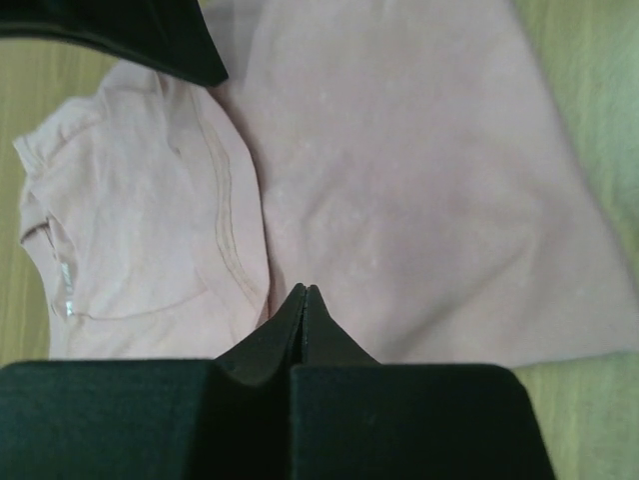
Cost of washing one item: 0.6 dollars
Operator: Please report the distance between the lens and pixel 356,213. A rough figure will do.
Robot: 23 cm.
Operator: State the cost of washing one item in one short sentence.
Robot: Washing one item costs 0.6 dollars.
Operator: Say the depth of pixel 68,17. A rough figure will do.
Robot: 16 cm.
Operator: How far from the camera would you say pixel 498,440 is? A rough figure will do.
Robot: 3 cm.
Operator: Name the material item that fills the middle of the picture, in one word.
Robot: Cloth
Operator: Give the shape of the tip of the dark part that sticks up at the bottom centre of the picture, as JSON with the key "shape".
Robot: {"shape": "pointed"}
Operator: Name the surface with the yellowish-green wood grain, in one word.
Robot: Table
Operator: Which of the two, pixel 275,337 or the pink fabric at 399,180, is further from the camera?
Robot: The pink fabric at 399,180.
